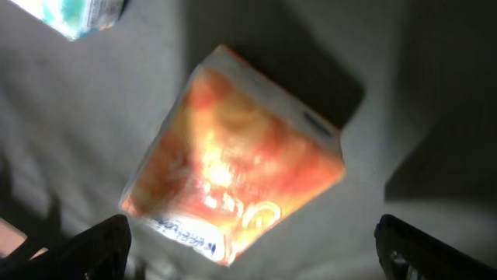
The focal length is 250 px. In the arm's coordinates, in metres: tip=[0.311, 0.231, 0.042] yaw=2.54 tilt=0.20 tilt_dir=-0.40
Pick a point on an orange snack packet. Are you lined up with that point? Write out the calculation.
Orange snack packet: pixel (244, 159)
Spot straight below the gripper: (247, 229)
Error right in the picture: about 0.000 m
Error up in the picture: about 0.037 m
Picture right, in the arm's axes = (cos(yaw), sin(yaw)) = (cos(2.54), sin(2.54)) = (-0.824, 0.566)
Picture up, in the arm's axes = (-sin(yaw), cos(yaw)) = (-0.566, -0.824)
Move = error right * picture right + error up * picture up = 0.000 * (-0.824, 0.566) + 0.037 * (-0.566, -0.824) = (-0.021, -0.030) m
Goal = tip + move = (0.311, 0.231) + (-0.021, -0.030) = (0.290, 0.201) m
Length of the move = sqrt((-0.021)^2 + (-0.030)^2) = 0.037 m
Lined up (within 0.02 m)? 0.037 >= 0.02, so no
